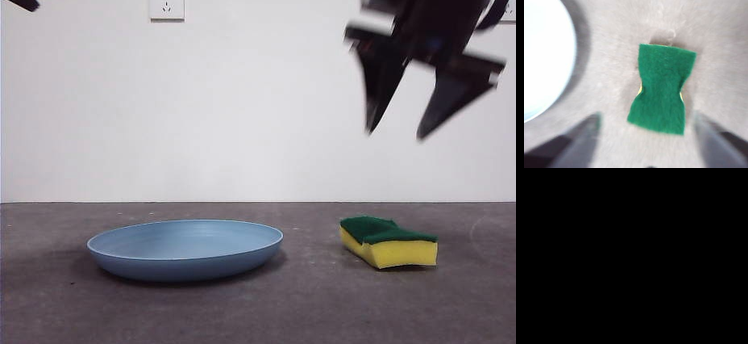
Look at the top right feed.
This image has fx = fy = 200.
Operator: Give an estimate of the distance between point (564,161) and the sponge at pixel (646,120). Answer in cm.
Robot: 14.7cm
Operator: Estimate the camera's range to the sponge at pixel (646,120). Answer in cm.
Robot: 22.8cm
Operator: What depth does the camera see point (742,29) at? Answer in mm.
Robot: 246mm
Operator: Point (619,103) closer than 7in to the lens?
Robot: nope
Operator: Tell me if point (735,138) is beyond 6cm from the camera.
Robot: yep
